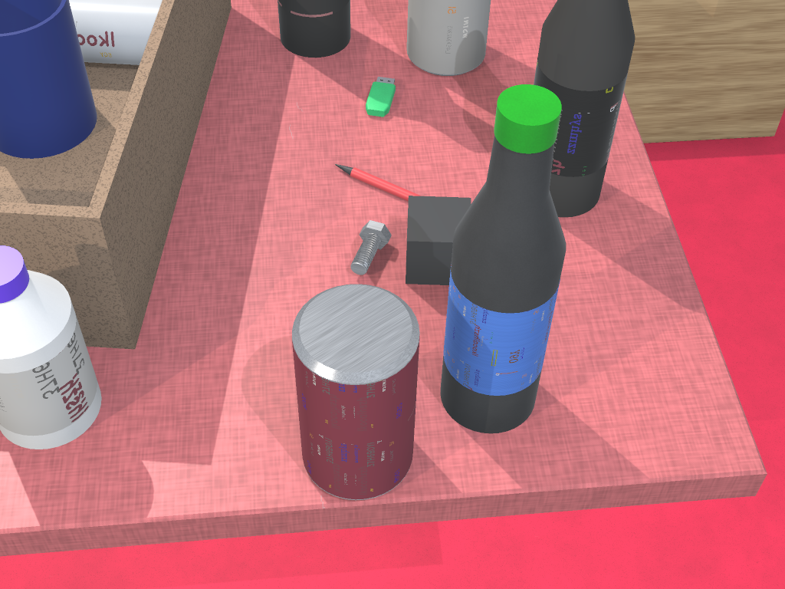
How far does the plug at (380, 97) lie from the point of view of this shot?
roughly 0.85 m

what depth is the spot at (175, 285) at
roughly 0.73 m

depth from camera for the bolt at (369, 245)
roughly 0.74 m

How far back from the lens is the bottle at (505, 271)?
roughly 0.55 m

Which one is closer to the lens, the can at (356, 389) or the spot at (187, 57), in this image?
the can at (356, 389)

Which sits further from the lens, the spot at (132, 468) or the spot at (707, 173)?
the spot at (707, 173)

